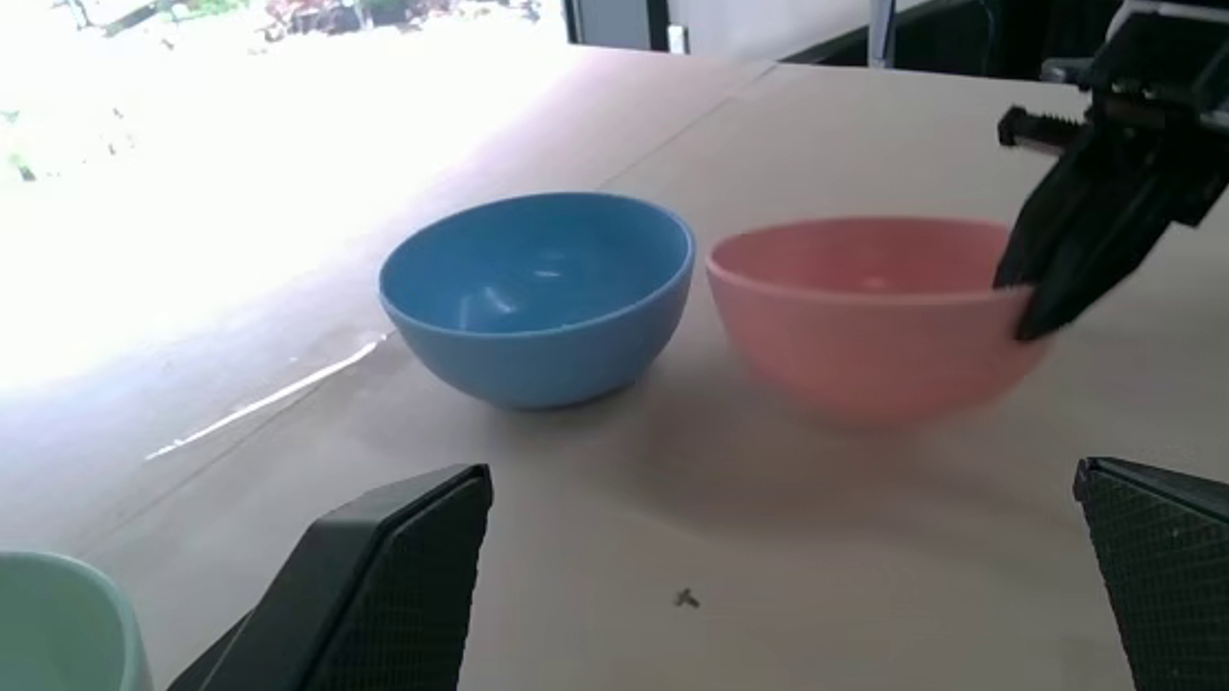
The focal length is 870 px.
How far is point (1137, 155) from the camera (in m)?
0.262
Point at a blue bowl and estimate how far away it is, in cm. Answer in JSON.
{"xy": [537, 301], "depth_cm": 39.9}
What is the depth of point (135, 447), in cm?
35.8
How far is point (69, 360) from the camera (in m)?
0.422
